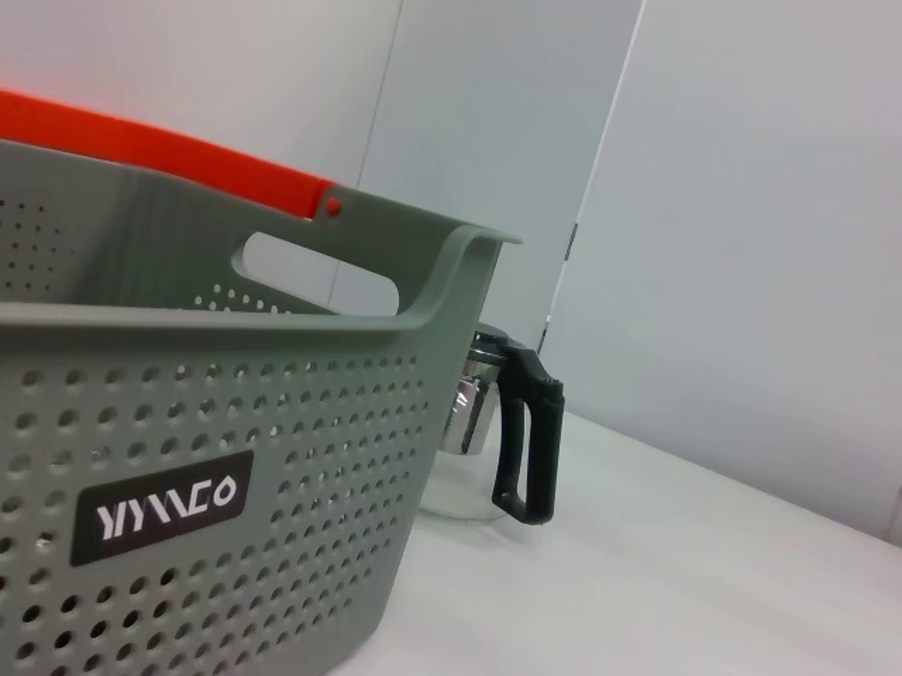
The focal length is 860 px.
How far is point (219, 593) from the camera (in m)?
0.271
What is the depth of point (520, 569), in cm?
51.7
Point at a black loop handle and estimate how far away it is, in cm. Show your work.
Location: (524, 380)
Edge pixels: (524, 522), (533, 351)
Apparent span = sqrt((533 - 524)**2 + (522 - 351)**2) = 171 px
Real span ~ 10.8 cm
Depth = focal length * real span / apparent span = 860 * 10.8 / 171 = 54.3 cm
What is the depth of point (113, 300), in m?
0.482
